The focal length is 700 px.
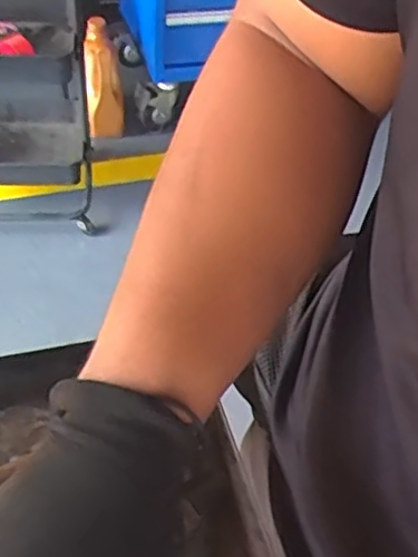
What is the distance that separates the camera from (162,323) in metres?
0.299

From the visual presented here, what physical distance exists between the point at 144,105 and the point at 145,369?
1.842 metres

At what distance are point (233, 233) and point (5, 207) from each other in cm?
157.6

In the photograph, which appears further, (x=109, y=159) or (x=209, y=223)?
(x=109, y=159)

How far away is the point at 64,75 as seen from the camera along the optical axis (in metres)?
1.520

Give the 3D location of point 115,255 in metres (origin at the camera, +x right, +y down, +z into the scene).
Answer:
(-0.245, -0.057, 1.868)

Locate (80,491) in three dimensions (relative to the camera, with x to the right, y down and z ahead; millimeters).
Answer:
(-48, 81, 263)

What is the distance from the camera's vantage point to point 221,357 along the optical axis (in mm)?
311

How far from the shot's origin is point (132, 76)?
241.7 cm

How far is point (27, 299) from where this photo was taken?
6.033ft

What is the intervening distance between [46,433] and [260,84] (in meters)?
0.328

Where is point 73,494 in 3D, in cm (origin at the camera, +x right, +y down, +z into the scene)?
(-5.1, 8.1, 26.1)

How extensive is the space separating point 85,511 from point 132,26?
2.074 meters

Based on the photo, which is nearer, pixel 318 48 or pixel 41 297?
pixel 318 48

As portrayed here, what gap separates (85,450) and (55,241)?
159.6 cm

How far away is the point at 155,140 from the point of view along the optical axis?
6.992 ft

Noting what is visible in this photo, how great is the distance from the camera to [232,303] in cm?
31.3

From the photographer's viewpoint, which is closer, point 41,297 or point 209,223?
point 209,223

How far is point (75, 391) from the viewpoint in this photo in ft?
0.978

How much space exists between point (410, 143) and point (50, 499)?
0.188 meters

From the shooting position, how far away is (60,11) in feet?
5.553
